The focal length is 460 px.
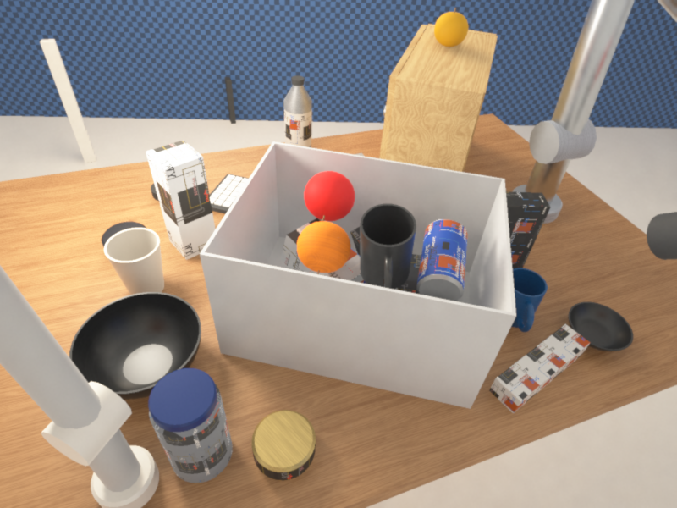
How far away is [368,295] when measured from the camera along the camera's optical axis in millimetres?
576

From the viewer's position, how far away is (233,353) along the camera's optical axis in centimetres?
73.6

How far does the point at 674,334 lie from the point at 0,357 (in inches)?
38.74

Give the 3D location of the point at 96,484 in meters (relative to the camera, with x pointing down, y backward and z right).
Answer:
(0.280, -0.557, -0.294)

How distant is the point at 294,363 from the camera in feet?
2.351

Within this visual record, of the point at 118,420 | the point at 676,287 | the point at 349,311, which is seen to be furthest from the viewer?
the point at 676,287

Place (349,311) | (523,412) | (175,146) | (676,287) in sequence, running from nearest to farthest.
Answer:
(349,311) → (523,412) → (175,146) → (676,287)

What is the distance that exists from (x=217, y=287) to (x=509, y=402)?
46.1 cm

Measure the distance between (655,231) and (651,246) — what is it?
0.026 metres

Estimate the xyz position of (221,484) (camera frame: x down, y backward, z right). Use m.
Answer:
(0.300, -0.597, -0.152)

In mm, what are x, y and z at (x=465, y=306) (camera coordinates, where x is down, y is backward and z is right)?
(63, -552, 152)

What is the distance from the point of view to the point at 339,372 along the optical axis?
707 mm

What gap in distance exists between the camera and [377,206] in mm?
646

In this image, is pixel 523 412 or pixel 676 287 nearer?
pixel 523 412

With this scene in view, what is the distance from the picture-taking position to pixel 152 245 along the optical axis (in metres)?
0.810

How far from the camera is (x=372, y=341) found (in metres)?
0.637

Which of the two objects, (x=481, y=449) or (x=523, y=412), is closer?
(x=481, y=449)

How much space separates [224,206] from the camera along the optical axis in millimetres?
1000

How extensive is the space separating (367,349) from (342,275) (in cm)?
11.9

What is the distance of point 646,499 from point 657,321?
102.3cm

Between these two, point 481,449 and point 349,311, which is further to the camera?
point 481,449

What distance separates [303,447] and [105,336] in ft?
1.182

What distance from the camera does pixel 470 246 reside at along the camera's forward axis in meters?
0.863
